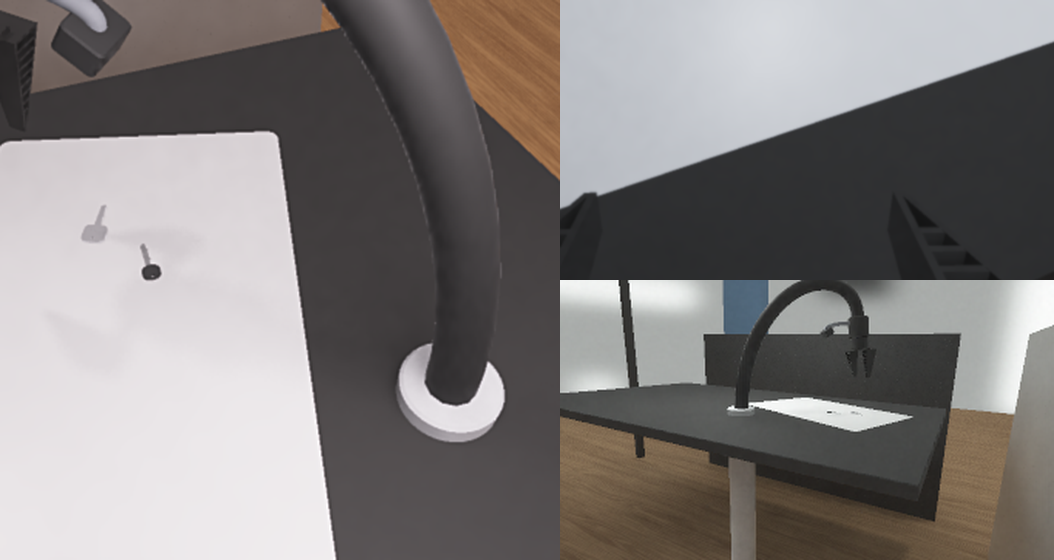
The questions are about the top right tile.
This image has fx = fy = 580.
Input: am i right that the surface at (675,16) is further from camera than the surface at (763,128)
1) Yes 2) No
Output: 2) No
Input: what is distance of the surface at (769,221) to the camera
1) 0.04 meters 2) 0.37 meters 3) 0.17 meters 4) 0.08 meters
Output: 2) 0.37 meters
Input: distance from camera to the surface at (682,256)?
1) 0.58 meters 2) 0.38 meters
Output: 2) 0.38 meters
Input: More than 0.18 meters between the camera and the surface at (981,140)?
1) No 2) Yes
Output: 2) Yes
Input: In this picture, how far from the camera is the surface at (825,261)?
1) 0.72 meters 2) 0.21 meters 3) 0.12 meters 4) 0.39 meters
Output: 4) 0.39 meters
